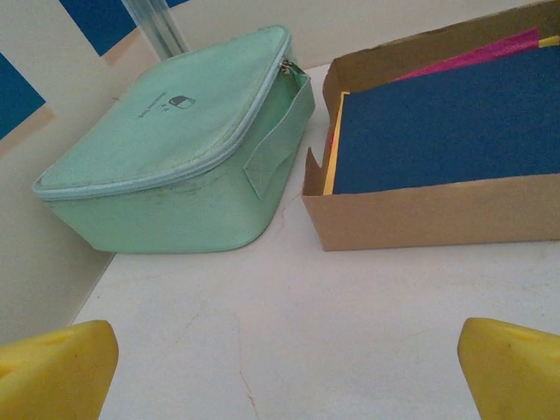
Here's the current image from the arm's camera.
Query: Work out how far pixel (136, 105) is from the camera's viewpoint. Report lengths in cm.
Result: 37.7 cm
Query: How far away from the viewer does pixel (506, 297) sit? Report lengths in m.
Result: 0.192 m
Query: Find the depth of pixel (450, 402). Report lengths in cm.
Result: 16.8 cm
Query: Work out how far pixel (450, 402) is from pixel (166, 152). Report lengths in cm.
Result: 24.6 cm
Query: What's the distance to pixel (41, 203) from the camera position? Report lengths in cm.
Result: 35.2 cm
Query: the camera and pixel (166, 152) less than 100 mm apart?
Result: no
